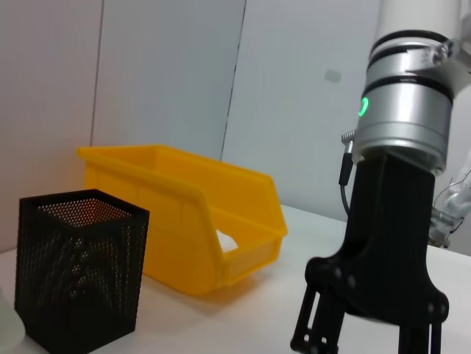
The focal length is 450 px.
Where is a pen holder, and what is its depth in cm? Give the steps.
Location: (78, 272)
Edge pixels: (16, 268), (141, 275)
Size in pixels = √((141 - 16)² + (275 - 268)²) = 125 px
Actual size ≈ 9.7 cm
Distance = focal length · actual size / size in pixels = 450 · 9.7 / 125 = 34.9 cm
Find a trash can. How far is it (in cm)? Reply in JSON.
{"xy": [184, 206], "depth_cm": 44.7}
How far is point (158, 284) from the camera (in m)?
0.49
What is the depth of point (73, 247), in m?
0.32
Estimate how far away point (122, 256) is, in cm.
35.6
